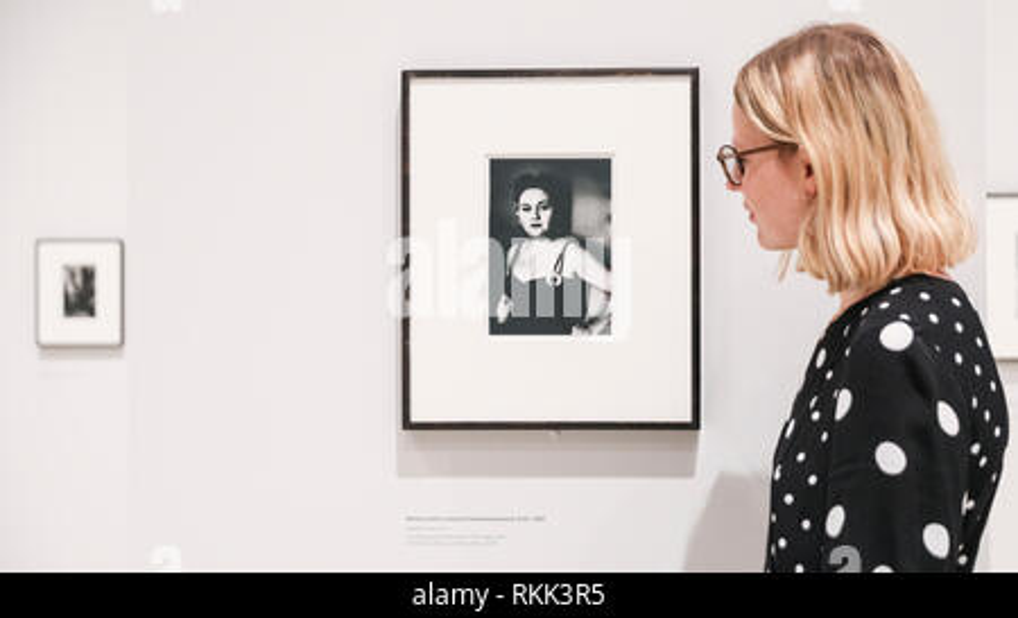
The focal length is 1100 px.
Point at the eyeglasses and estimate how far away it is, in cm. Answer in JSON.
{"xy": [740, 159], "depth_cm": 124.3}
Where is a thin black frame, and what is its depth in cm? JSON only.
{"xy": [695, 241], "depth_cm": 144.9}
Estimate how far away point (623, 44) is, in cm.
146.9
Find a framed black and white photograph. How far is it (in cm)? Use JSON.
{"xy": [553, 250], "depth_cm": 146.1}
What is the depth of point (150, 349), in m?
1.50
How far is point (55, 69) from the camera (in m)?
1.64
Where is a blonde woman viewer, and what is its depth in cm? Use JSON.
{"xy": [894, 315], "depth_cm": 109.6}
